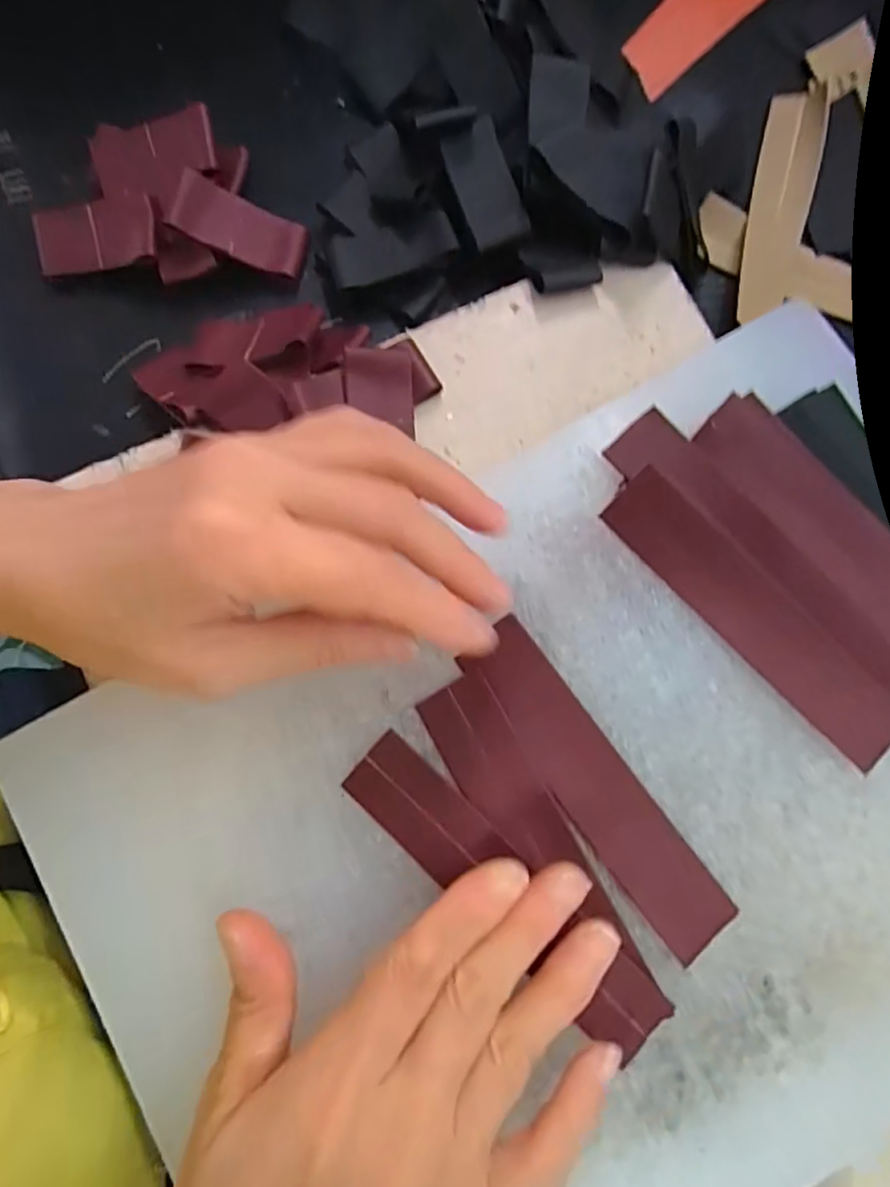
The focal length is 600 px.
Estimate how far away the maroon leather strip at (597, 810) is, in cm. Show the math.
Edges: (494, 650), (713, 940)
Physical size ~ 12.4 cm
Size in pixels = sqrt((713 - 494)**2 + (940 - 650)**2) = 363 px
Depth = focal length * physical size / size in pixels = 600 * 12.4 / 363 = 20.5 cm
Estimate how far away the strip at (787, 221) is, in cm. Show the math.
Edges: (805, 91), (756, 317)
Physical size ~ 11.4 cm
Size in pixels = sqrt((805 - 756)**2 + (317 - 91)**2) = 231 px
Depth = focal length * physical size / size in pixels = 600 * 11.4 / 231 = 29.6 cm
